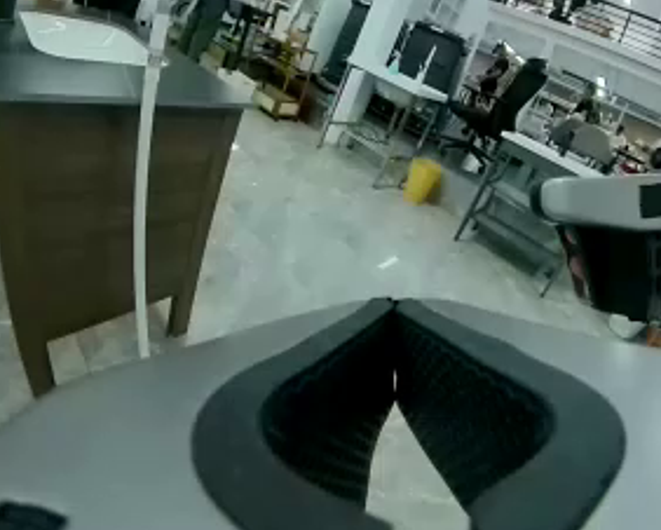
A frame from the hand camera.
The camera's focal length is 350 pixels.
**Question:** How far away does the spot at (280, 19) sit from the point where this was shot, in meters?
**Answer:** 2.71 metres.

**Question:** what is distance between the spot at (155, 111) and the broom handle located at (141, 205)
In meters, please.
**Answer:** 0.16 metres.

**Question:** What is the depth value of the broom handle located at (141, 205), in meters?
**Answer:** 0.57 metres.

